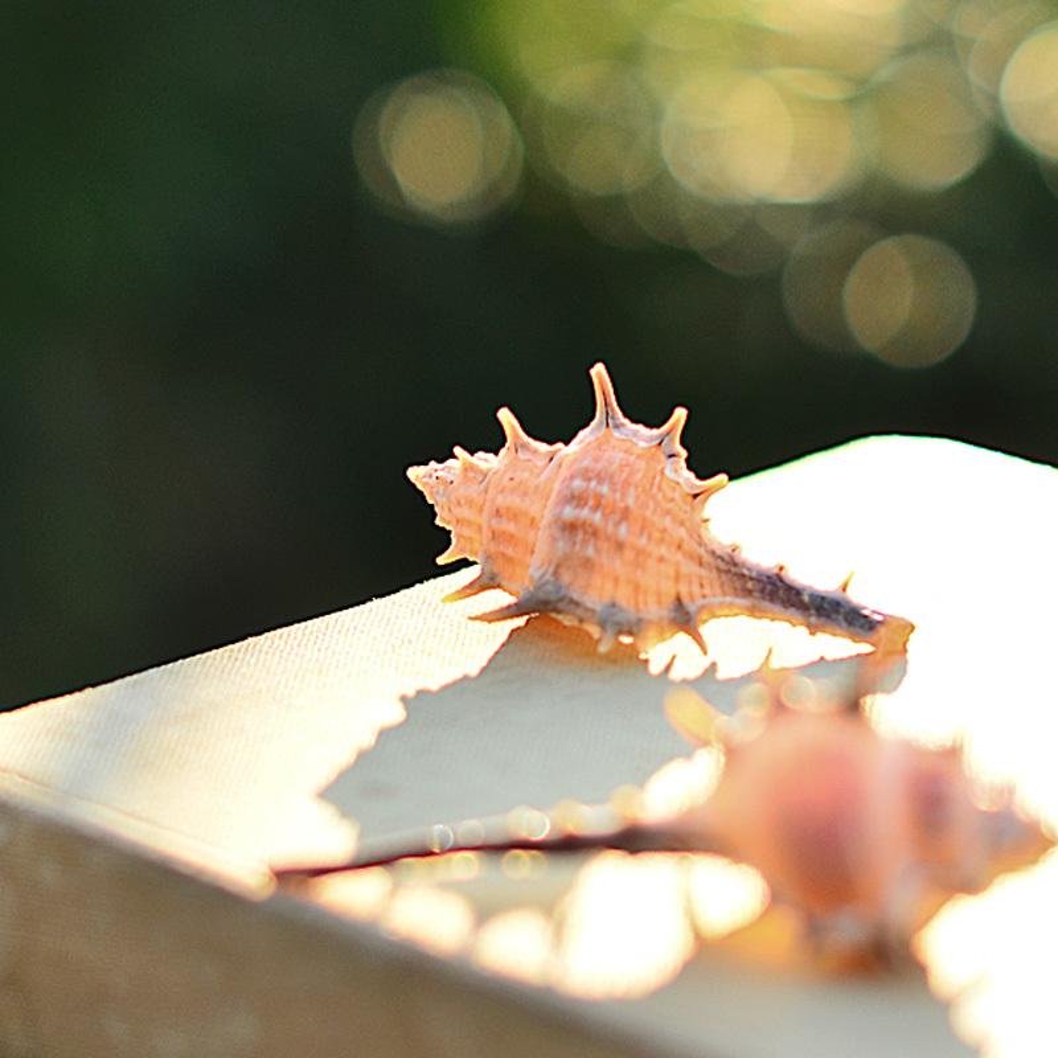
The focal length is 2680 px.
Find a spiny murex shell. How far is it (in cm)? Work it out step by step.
Position in the image: (618, 534)
Edge pixels: (411, 467), (907, 634)
Size in pixels = √((907 − 411)² + (634 − 467)²) = 523 px
Physical size ≈ 7.0 cm
Distance = focal length × physical size / size in pixels = 2680 × 7.0 / 523 = 35.9 cm
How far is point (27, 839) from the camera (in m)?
0.315
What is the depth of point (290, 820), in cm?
31.3
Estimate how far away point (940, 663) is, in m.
0.359
